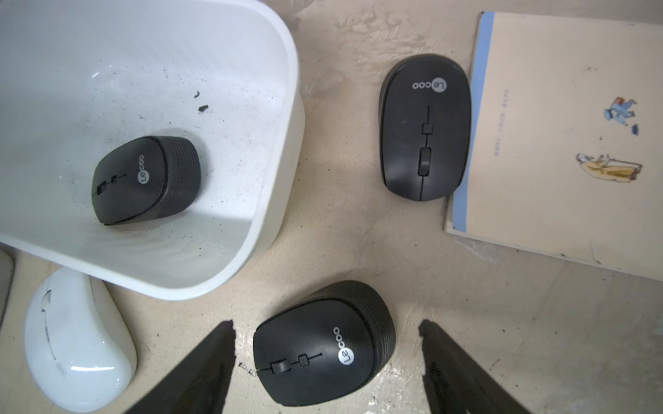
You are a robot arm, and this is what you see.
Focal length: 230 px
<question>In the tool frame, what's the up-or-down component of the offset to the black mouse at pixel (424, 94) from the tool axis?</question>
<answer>Up: 8.1 cm.</answer>
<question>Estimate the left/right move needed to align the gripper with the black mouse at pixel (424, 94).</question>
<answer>Right: 6.1 cm.</answer>
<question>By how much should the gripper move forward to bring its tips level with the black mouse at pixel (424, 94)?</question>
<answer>10.2 cm.</answer>
